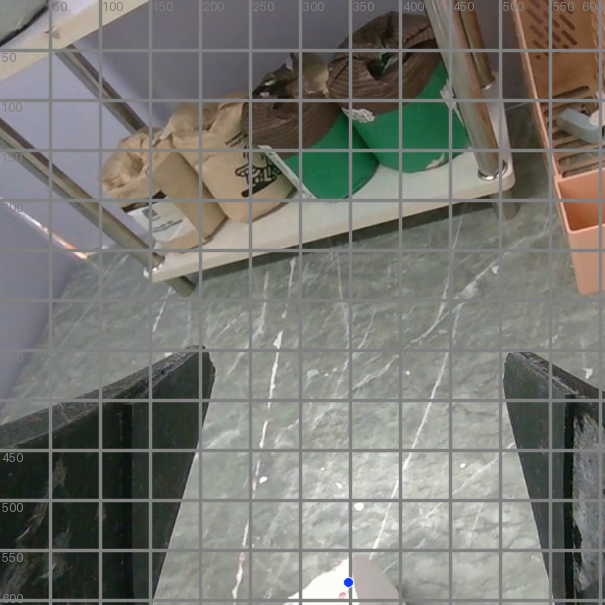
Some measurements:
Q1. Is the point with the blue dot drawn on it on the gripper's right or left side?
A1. Left

